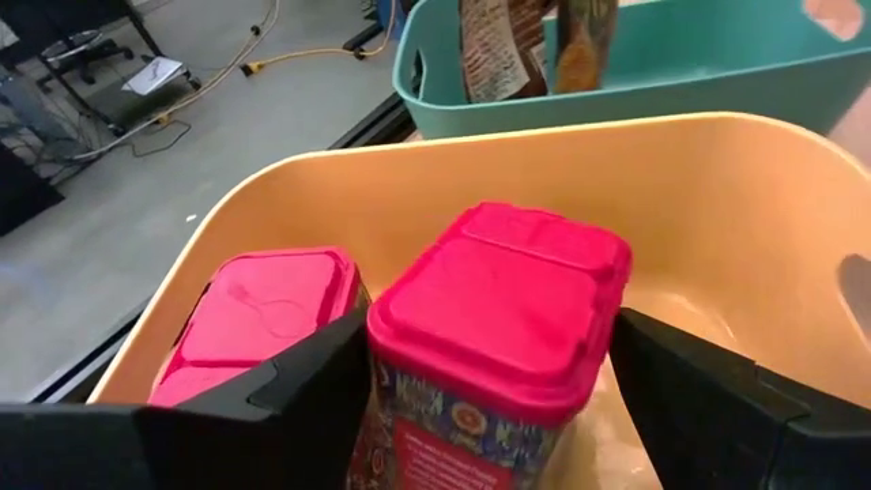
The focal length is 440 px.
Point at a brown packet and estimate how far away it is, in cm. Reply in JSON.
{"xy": [500, 22], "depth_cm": 21.2}
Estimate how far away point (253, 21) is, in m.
3.34
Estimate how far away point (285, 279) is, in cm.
12.7
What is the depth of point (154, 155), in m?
2.27
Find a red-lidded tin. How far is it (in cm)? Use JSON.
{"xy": [491, 320], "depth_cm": 8.7}
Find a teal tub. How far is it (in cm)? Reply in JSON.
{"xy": [709, 55], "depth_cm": 27.5}
